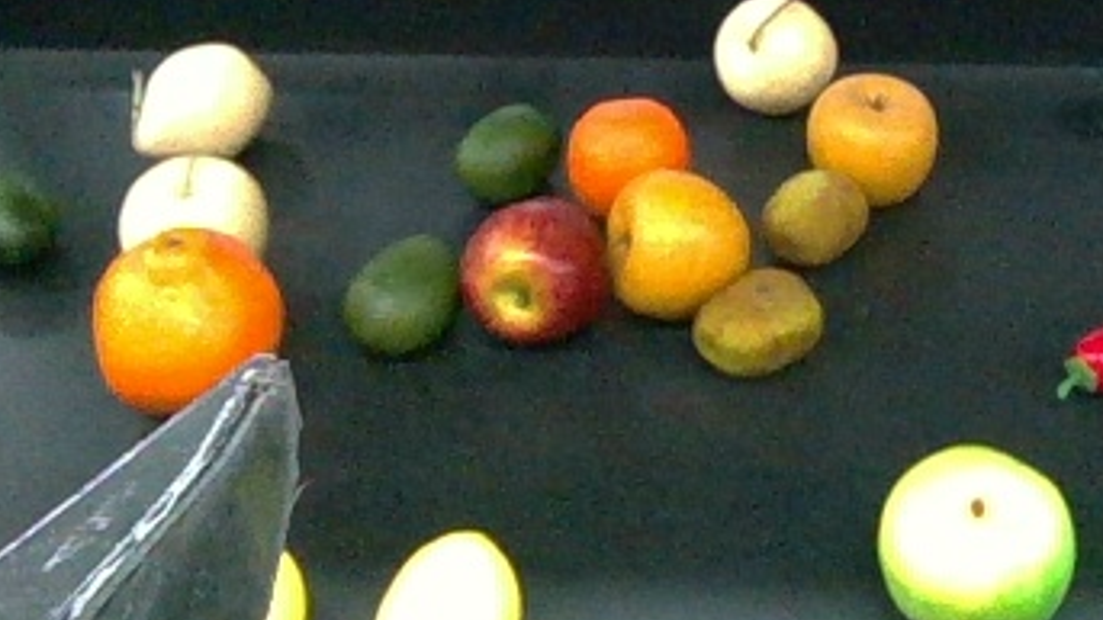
**Is the width of the green apple at column 975, row 525 smaller than 120 mm? Return JSON.**
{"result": true}

**Give the horizontal direction the green apple at column 975, row 525 has to move in to be centred in the image. Return JSON.**
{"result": "left"}

